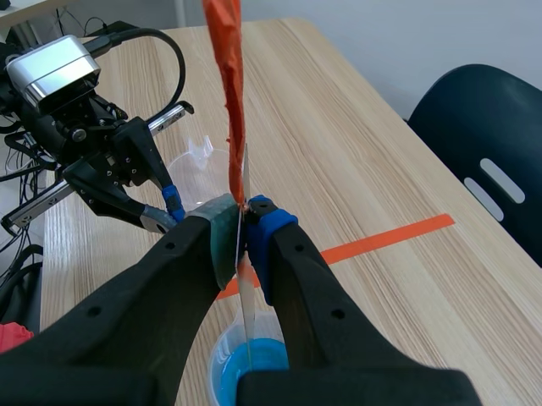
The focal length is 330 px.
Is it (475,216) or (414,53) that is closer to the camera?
(475,216)

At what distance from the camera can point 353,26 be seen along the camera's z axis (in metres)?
1.009

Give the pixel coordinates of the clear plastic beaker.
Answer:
(222, 359)

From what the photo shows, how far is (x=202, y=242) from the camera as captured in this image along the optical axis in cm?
9.6

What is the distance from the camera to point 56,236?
42.0 cm

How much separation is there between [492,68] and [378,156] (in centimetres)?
30.4

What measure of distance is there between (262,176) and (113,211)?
0.278 m

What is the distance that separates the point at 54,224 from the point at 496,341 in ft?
1.840

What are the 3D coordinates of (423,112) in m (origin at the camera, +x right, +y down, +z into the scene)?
(0.311, -0.187, 0.695)

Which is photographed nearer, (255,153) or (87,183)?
(87,183)

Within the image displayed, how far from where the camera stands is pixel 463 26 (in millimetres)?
849

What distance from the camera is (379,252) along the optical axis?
0.437m

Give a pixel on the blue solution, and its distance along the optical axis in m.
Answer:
(263, 353), 0.302 m

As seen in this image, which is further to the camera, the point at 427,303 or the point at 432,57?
the point at 432,57

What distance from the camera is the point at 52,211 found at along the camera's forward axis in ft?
1.455

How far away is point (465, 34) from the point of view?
2.811ft

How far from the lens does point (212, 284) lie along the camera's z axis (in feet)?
0.347

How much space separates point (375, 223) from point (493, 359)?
0.668 ft

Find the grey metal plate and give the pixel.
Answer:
(250, 314)

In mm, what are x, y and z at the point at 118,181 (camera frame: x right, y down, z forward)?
(-131, -17, 274)
